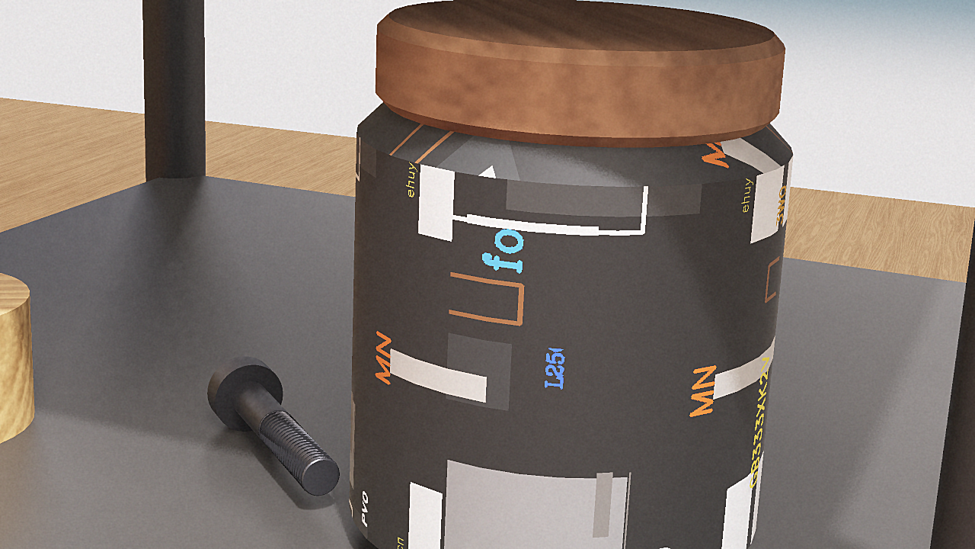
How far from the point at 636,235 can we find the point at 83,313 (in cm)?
21.3

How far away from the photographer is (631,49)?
23.9 centimetres

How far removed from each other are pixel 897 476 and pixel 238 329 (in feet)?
0.56

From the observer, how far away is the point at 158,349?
1.264ft

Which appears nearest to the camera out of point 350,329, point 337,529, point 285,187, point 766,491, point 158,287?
point 337,529

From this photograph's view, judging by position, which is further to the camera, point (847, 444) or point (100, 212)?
point (100, 212)

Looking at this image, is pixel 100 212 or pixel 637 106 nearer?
pixel 637 106

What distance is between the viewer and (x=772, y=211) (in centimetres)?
25.8

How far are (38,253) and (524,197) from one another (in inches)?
10.27

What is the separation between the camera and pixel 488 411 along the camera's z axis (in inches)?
9.90

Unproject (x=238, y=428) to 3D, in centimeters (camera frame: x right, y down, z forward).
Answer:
(-5.4, 3.3, 33.6)

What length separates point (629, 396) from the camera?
0.25 meters

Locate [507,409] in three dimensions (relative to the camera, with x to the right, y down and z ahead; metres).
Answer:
(0.003, 0.022, 0.250)

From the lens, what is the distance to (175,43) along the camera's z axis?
546mm

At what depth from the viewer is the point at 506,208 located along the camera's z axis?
0.792ft

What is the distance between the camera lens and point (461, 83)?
0.798 feet

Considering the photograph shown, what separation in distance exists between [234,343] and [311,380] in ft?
0.11
